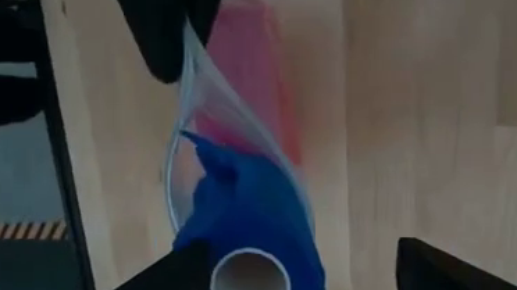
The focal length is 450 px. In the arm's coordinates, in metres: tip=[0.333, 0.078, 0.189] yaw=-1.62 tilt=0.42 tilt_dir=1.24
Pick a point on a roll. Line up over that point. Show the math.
Roll: at (250, 279)
Going straight down, the gripper lands at: (307, 251)
Gap right in the picture ≈ -0.015 m
Gap up in the picture ≈ -0.012 m
Picture right, in the arm's axes = (cos(yaw), sin(yaw)) = (cos(-1.62), sin(-1.62)) = (-0.049, -0.999)
Picture up, in the arm's axes = (-sin(yaw), cos(yaw)) = (0.999, -0.049)
Move = gap right × picture right + gap up × picture up = -0.015 × (-0.049, -0.999) + (-0.012) × (0.999, -0.049) = (-0.011, 0.016) m
Target = tip + move = (0.333, 0.078) + (-0.011, 0.016) = (0.322, 0.094) m
Length of the move = √((-0.011)² + 0.016²) = 0.019 m
Lined up before moving (within 0.02 m)? 0.019 < 0.02, so yes
